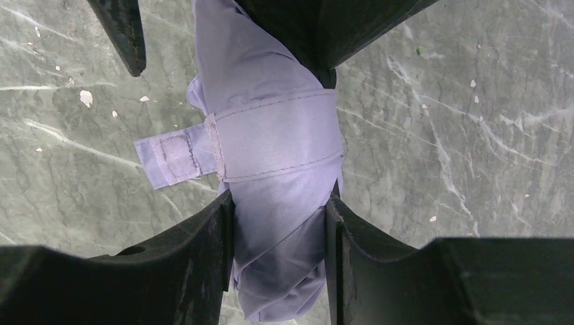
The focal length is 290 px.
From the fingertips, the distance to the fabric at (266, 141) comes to 41 mm.
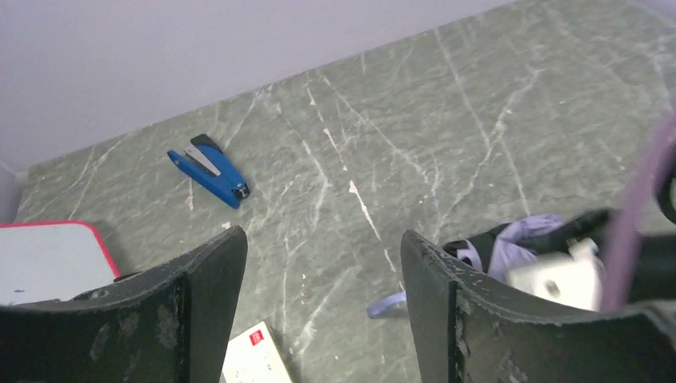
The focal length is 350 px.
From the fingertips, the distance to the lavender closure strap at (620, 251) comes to 208 mm.
